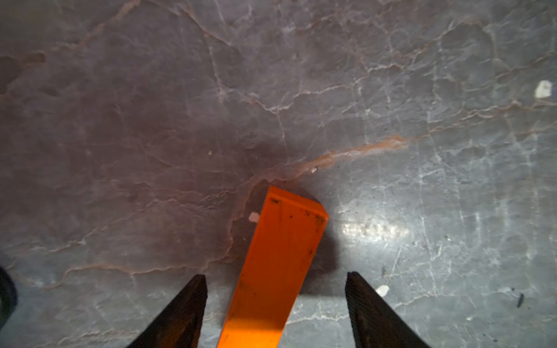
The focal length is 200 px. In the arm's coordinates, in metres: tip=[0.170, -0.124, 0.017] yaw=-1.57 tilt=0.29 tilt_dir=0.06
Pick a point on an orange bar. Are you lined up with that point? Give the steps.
Orange bar: at (292, 220)
Where the gripper would land: (276, 282)
Gap right in the picture ≈ 0.007 m
Gap up in the picture ≈ 0.032 m
Picture right, in the arm's axes = (cos(yaw), sin(yaw)) = (cos(-1.57), sin(-1.57)) = (0.001, -1.000)
Picture up, in the arm's axes = (-sin(yaw), cos(yaw)) = (1.000, 0.001)
Move = gap right × picture right + gap up × picture up = 0.007 × (0.001, -1.000) + 0.032 × (1.000, 0.001) = (0.032, -0.007) m
New position = tip + move = (0.170, -0.124) + (0.032, -0.007) = (0.202, -0.131) m
Distance to move = √(0.032² + (-0.007)²) = 0.033 m
Lined up (within 0.02 m)? 0.033 ≥ 0.02, so no
